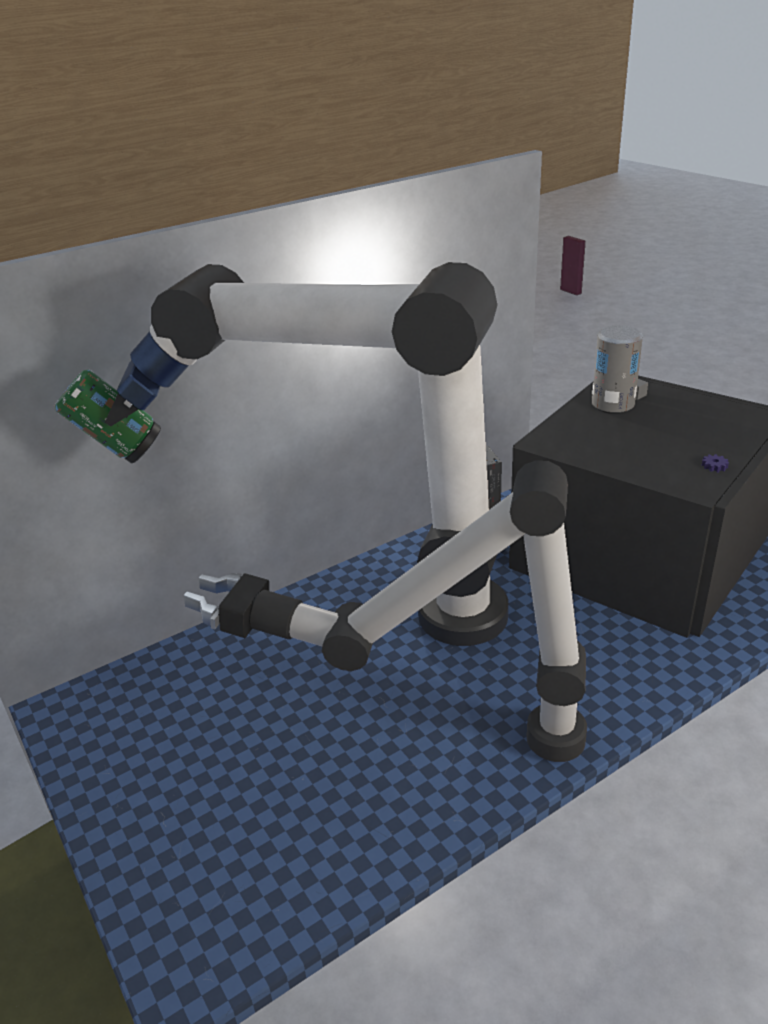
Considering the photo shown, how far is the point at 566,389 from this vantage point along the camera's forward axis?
11.039ft

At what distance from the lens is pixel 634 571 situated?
1220mm

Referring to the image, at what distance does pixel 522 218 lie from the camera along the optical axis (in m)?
1.75

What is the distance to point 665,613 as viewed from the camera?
1221 mm

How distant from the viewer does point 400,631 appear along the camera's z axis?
1.26 m

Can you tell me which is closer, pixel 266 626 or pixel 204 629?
pixel 266 626

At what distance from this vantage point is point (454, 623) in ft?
4.00

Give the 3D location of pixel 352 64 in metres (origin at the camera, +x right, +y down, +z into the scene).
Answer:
(-0.171, -2.430, 4.608)

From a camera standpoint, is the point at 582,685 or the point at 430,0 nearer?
the point at 582,685

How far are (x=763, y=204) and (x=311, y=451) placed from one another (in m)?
4.88

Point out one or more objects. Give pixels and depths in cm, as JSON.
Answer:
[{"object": "jar", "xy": [93, 413], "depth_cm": 123.7}, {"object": "can", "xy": [616, 369], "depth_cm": 127.9}]

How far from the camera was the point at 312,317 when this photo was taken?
1081 mm

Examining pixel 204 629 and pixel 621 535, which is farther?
pixel 204 629

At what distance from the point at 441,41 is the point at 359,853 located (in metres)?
5.04

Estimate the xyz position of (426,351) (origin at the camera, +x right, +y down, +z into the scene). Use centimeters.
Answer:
(5.0, -18.9, 99.8)

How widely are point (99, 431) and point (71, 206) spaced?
3.20 meters

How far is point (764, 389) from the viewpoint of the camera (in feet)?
10.73

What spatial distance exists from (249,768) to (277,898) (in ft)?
0.61
